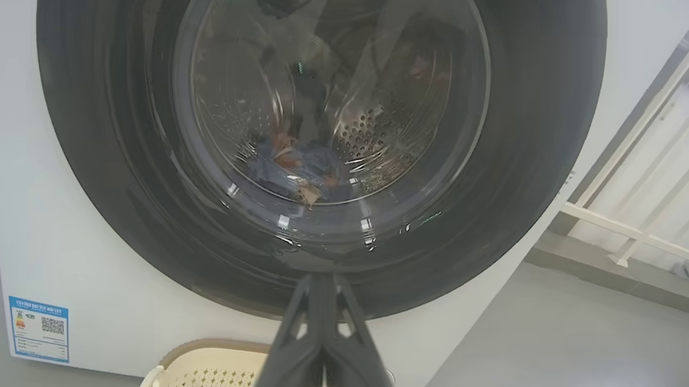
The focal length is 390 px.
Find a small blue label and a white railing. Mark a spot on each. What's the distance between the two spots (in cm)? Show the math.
Small blue label: pixel (37, 318), depth ≈ 46.1 cm
White railing: pixel (642, 234), depth ≈ 151.4 cm
Difference in the image plane ≈ 158.1 cm
Depth difference = 151.4 − 46.1 = 105.3 cm
Total distance = √(difference in the image plane² + depth difference²) = √(158.1² + 105.3²) = 190.0 cm
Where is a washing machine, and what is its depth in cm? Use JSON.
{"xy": [187, 132], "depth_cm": 37.7}
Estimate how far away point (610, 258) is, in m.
1.52
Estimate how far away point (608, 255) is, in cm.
154.2
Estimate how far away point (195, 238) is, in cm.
38.9
